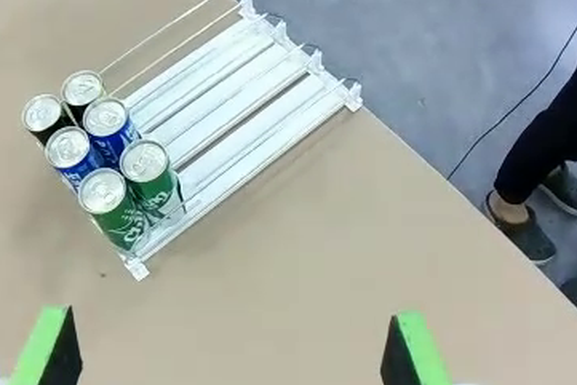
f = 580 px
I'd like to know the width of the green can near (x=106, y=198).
4.8 centimetres
